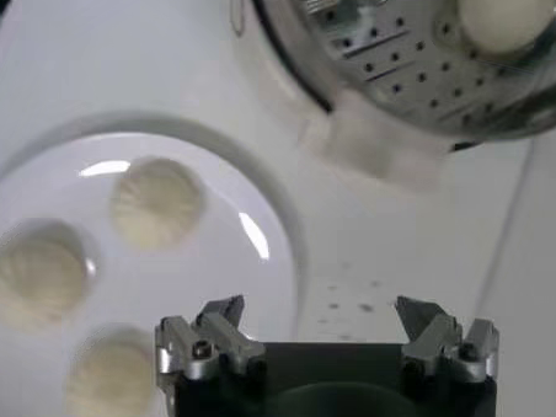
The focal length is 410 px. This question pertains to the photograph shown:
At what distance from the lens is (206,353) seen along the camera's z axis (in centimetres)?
14.8

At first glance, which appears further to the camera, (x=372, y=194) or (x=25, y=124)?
(x=372, y=194)

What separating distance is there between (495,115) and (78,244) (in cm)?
39.3

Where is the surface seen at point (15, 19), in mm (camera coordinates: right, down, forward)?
(-241, -174, 390)

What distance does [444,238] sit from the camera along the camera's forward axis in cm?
48.7

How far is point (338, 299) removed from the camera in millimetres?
462

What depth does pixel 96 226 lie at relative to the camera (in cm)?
40.1

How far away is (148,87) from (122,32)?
0.188 ft

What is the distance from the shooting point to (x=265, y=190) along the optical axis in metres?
0.441

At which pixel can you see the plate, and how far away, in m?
[268, 258], 0.430 m

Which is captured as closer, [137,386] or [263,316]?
[137,386]

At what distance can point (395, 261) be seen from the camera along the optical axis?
1.559 feet

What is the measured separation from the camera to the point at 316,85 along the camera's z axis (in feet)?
0.948

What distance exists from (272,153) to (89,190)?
0.183 m

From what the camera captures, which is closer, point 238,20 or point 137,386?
point 137,386

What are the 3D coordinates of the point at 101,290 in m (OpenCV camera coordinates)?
(-0.171, 0.080, 0.405)

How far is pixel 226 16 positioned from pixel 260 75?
6.8cm

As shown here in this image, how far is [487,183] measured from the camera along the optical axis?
498 mm
